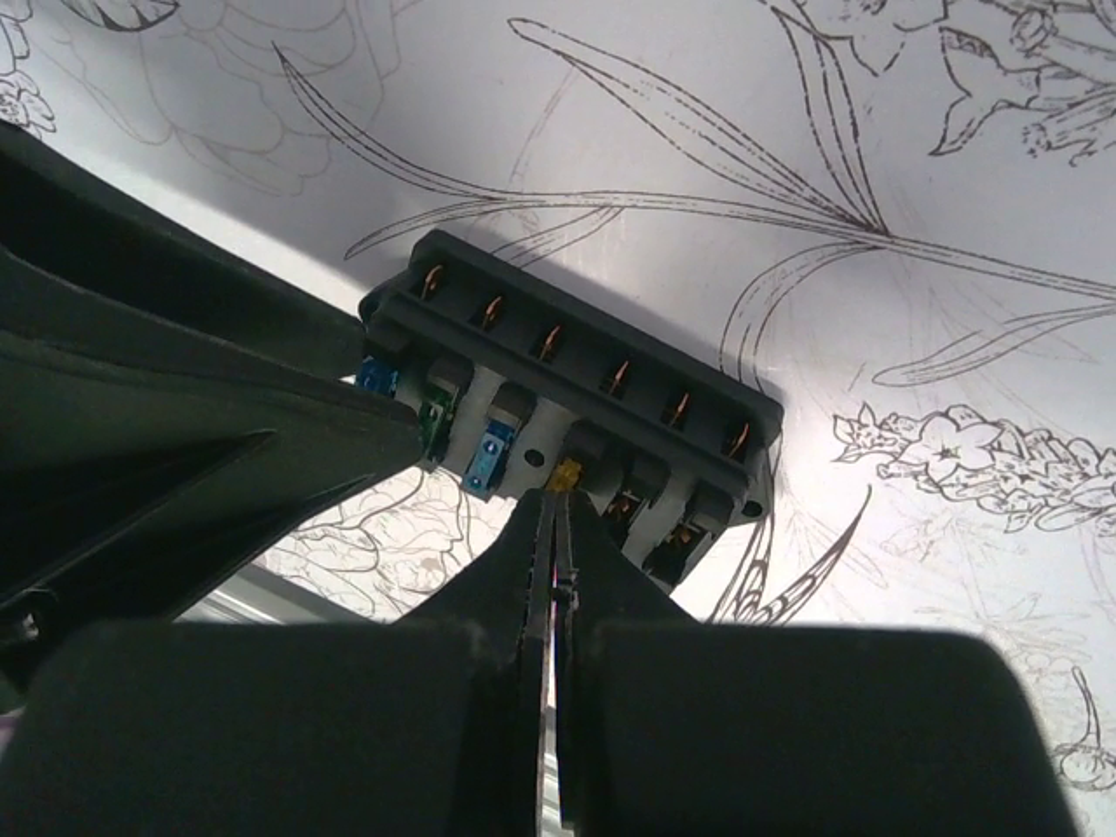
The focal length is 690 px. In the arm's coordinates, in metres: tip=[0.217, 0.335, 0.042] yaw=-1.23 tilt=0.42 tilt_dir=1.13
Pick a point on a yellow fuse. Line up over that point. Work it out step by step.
Yellow fuse: at (567, 471)
Going straight down, the gripper lands at: (552, 477)
Gap right in the image ≈ 0.005 m
Gap up in the image ≈ 0.007 m
Image right, in the arm's axes = (cos(yaw), sin(yaw)) = (cos(-1.23), sin(-1.23)) = (0.334, -0.942)
Image up, in the arm's axes = (-sin(yaw), cos(yaw)) = (0.942, 0.334)
Move = gap right × image right + gap up × image up = 0.005 × (0.334, -0.942) + 0.007 × (0.942, 0.334) = (0.008, -0.002) m
New position = tip + move = (0.217, 0.335) + (0.008, -0.002) = (0.225, 0.333) m
Distance to move = √(0.008² + (-0.002)²) = 0.008 m
Lined up already (within 0.02 m)? 0.008 < 0.02, so yes
